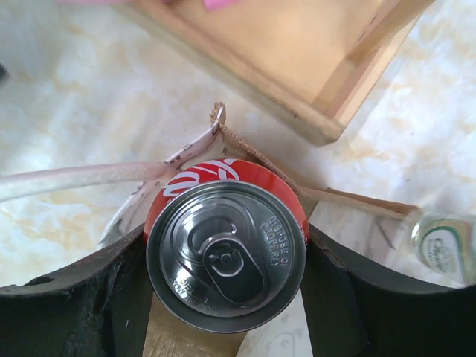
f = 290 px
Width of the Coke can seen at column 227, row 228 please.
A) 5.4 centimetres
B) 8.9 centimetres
A
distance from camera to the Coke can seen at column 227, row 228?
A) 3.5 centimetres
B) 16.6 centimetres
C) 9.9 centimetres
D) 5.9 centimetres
C
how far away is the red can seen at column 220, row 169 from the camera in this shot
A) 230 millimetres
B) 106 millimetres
B
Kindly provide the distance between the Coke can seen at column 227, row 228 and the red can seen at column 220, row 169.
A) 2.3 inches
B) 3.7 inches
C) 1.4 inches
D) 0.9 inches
D
